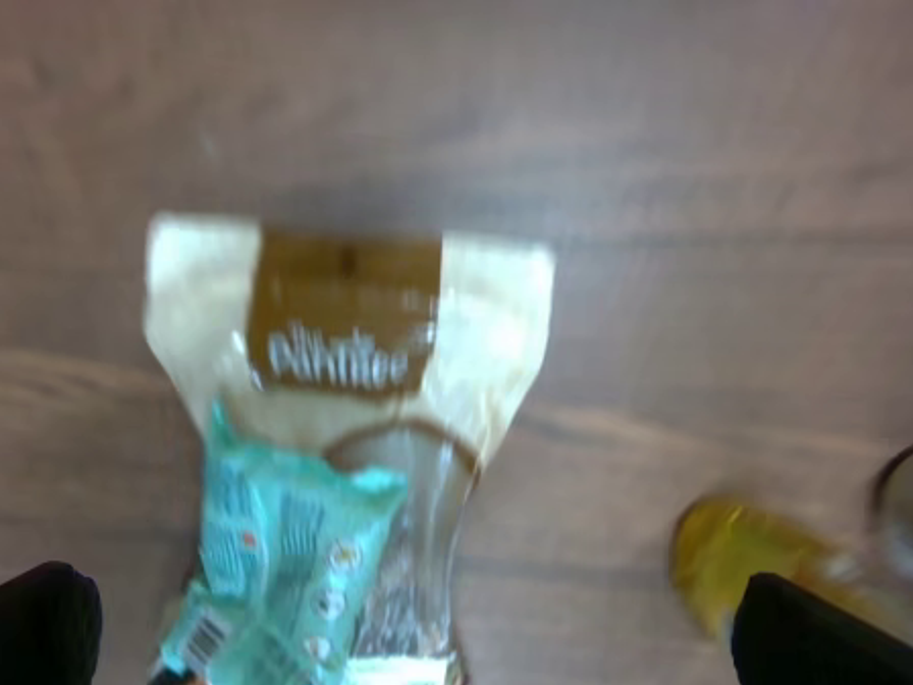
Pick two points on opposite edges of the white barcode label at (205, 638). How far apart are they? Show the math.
True size ≈ 2.2 cm
Opposite edges: (188, 665), (220, 618)
Size in the image = sqrt((220 - 188)^2 + (665 - 618)^2) = 57 px
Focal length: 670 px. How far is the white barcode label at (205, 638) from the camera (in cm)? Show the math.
Depth = focal length * true size / size in the image = 670 * 2.2 / 57 = 25.9 cm
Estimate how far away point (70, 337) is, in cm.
28.4
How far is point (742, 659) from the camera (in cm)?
9.4
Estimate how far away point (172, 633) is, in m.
0.265
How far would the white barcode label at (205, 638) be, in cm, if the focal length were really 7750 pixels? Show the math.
Depth = focal length * true size / size in the image = 7750 * 2.2 / 57 = 299.1 cm
